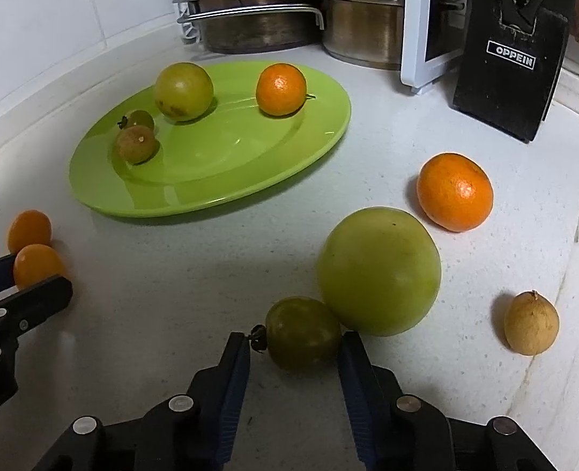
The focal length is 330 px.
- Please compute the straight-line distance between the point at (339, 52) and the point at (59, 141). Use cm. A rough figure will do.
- 33 centimeters
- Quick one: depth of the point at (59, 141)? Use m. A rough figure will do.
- 0.29 meters
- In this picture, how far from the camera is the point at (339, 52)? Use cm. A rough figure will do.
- 33 centimeters
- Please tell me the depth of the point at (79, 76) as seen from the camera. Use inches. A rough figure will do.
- 15 inches
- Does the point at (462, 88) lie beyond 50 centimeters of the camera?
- nope
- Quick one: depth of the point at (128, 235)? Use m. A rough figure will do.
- 0.18 meters
